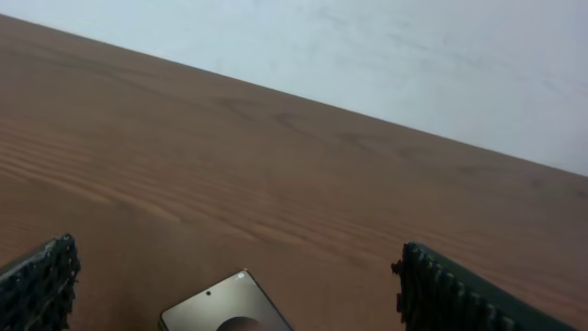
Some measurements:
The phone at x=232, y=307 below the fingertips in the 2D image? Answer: yes
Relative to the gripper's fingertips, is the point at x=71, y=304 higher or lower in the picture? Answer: lower
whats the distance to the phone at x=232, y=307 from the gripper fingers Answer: 7.0 inches
